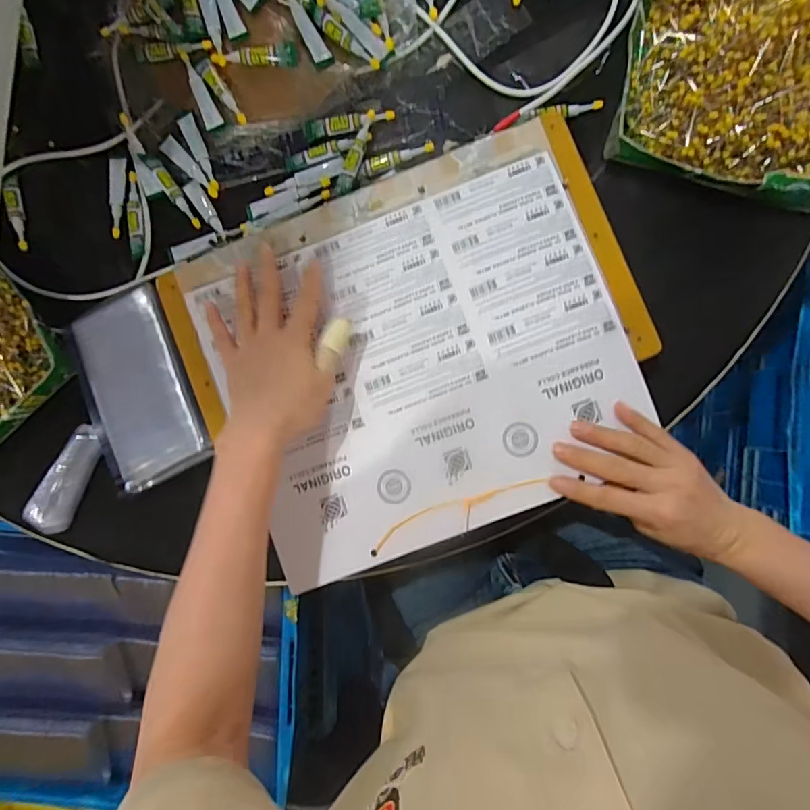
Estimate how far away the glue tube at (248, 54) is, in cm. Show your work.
Endpoints: (211, 55), (297, 55)
True size ≈ 7.7 cm
Apparent size = 297 - 211 = 86 px
Focal length ≈ 490 px
Depth = focal length × true size / apparent size = 490 × 7.7 / 86 = 43.9 cm
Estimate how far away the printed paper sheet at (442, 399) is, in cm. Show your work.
Endpoints: (271, 540), (651, 396)
True size ≈ 33.2 cm
Apparent size = √((651 - 271)² + (540 - 396)²) = 406 px
Depth = focal length × true size / apparent size = 490 × 33.2 / 406 = 40.1 cm
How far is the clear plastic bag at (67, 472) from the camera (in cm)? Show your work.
Endpoints: (98, 430), (33, 528)
True size ≈ 10.4 cm
Apparent size = √((98 - 33)² + (528 - 430)²) = 118 px
Depth = focal length × true size / apparent size = 490 × 10.4 / 118 = 43.2 cm
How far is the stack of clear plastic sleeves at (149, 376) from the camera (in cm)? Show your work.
Endpoints: (103, 303), (168, 479)
True size ≈ 16.6 cm
Apparent size = √((168 - 103)² + (479 - 303)²) = 188 px
Depth = focal length × true size / apparent size = 490 × 16.6 / 188 = 43.3 cm
